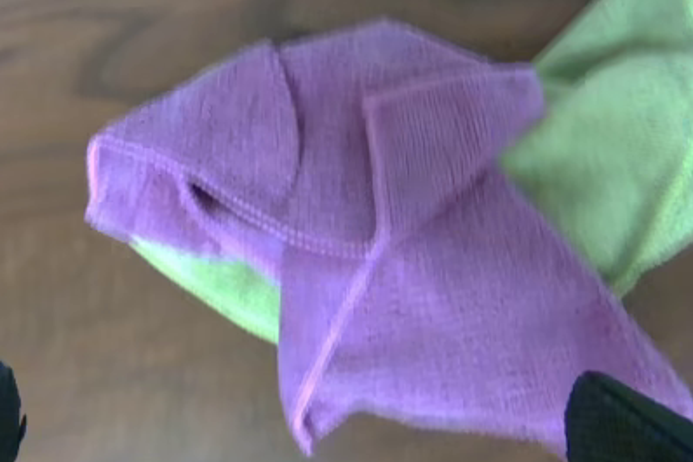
How far do I shift left or right to line up with the purple cloth at (305, 166)? Tell me briefly.
Something like 0.6 cm right.
What distance along the pointing axis separates the jaws from the lime-green cloth at (618, 166)? Tell me briefly.
13.2 cm or so.
To grab the lime-green cloth at (618, 166), do I steer left or right? Tell me briefly.
Right, as far as I can tell.
How far in front of the end effector tip, along its axis, is the purple cloth at (305, 166)? Tell me briefly.
Roughly 13.6 cm ahead of the tips.
